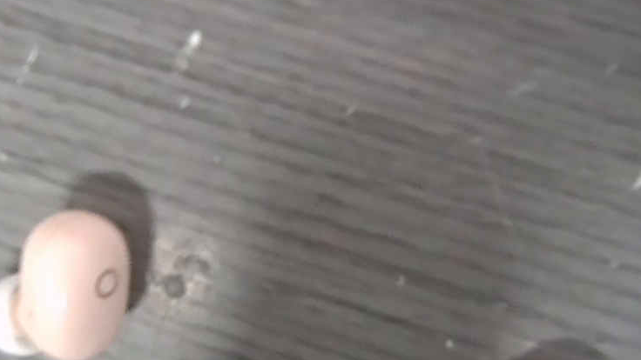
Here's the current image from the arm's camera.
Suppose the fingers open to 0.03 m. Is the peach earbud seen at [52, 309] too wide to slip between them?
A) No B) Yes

A

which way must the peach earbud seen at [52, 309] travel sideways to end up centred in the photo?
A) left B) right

B

